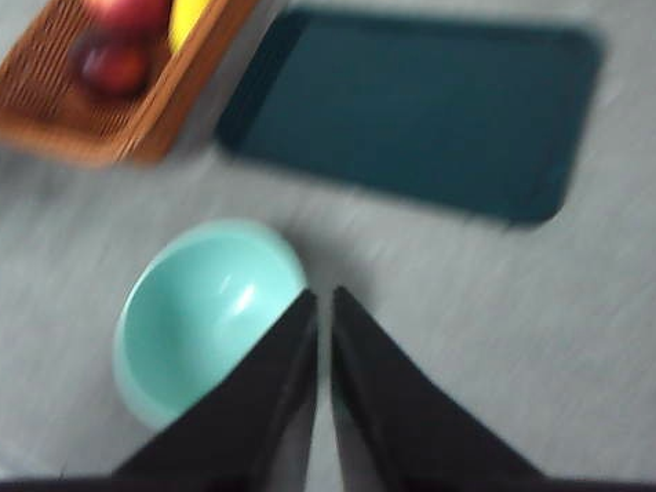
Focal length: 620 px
how far till the fingertips are even with the plum at column 115, row 65
The approach depth from the fingertips to the plum at column 115, row 65 is about 40.7 centimeters.

How much farther forward along the gripper's pointing direction is the teal bowl at column 211, row 313 than the fingertips?
The approach depth from the fingertips to the teal bowl at column 211, row 313 is about 24.7 centimeters.

What move in the plane at right angles to the fingers makes the tool tip face the teal bowl at column 211, row 313 head-on?
The planar move that aligns the end effector with the teal bowl at column 211, row 313 is 7.4 centimeters left and 17.5 centimeters down.

In order to align with the plum at column 115, row 65, should the arm translate left or right?
With the gripper as reference, the plum at column 115, row 65 sits to the left.

